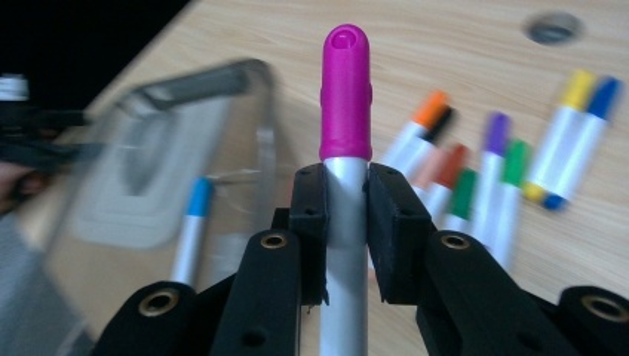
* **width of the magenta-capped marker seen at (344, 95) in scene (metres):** 0.016
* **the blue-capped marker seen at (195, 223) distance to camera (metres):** 0.334
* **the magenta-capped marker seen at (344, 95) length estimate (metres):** 0.042
